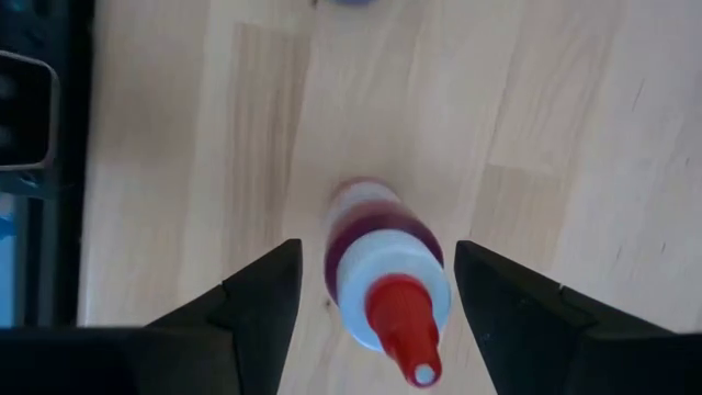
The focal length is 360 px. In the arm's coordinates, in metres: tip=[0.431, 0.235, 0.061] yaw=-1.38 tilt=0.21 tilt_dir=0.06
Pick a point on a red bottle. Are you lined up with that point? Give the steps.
Red bottle: at (386, 273)
Where the gripper would land: (384, 256)
Offset right in the image: about -0.003 m
Offset up in the image: about 0.006 m, after correcting for the viewing angle (in raw pixels, the point is below the landing spot)
Image right, in the arm's axes = (cos(yaw), sin(yaw)) = (cos(-1.38), sin(-1.38)) = (0.190, -0.982)
Image up, in the arm's axes = (-sin(yaw), cos(yaw)) = (0.982, 0.190)
Move = offset right * image right + offset up * image up = -0.003 * (0.190, -0.982) + 0.006 * (0.982, 0.190) = (0.005, 0.004) m
Goal = tip + move = (0.431, 0.235) + (0.005, 0.004) = (0.436, 0.239) m
Length of the move = sqrt(0.005^2 + 0.004^2) = 0.006 m
Lined up (within 0.02 m)? 0.006 < 0.02, so yes
